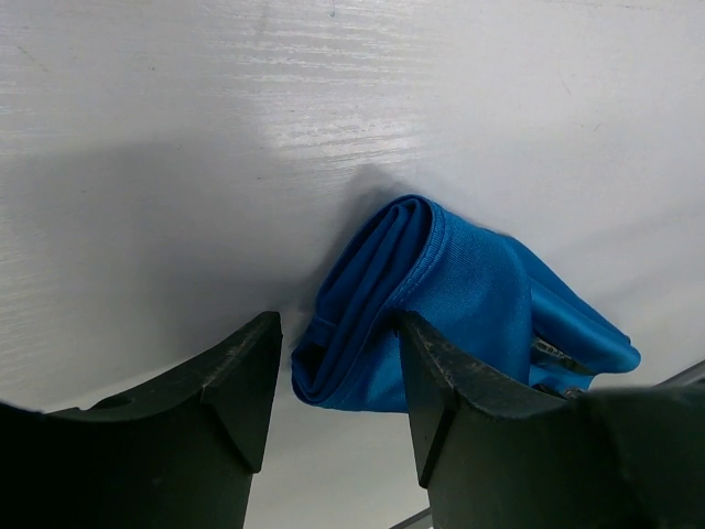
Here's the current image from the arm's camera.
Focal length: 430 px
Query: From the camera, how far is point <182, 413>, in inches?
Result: 2.6 in.
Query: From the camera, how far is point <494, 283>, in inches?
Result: 6.5 in.
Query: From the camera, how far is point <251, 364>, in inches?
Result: 4.2 in.
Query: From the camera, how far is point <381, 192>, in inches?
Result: 5.6 in.
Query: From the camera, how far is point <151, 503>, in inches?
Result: 2.4 in.
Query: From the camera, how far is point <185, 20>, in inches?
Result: 3.7 in.
